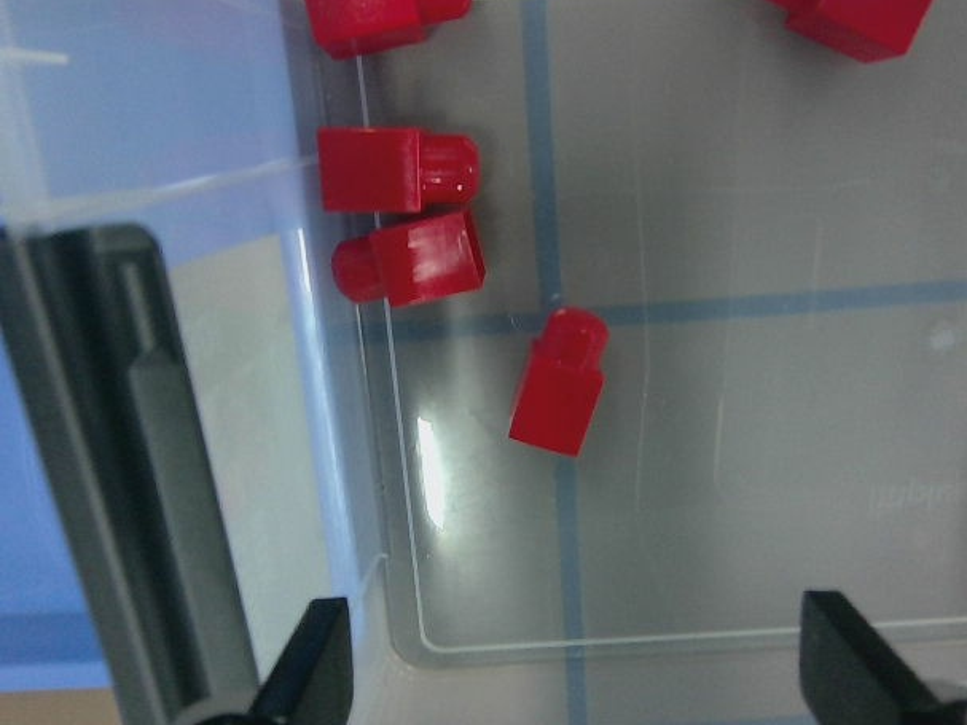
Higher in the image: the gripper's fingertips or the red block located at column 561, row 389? the red block located at column 561, row 389
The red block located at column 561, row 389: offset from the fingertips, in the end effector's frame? right: 0.2 inches; up: 0.9 inches; forward: 5.6 inches
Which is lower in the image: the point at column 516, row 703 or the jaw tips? the point at column 516, row 703
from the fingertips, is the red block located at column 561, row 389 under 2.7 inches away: no
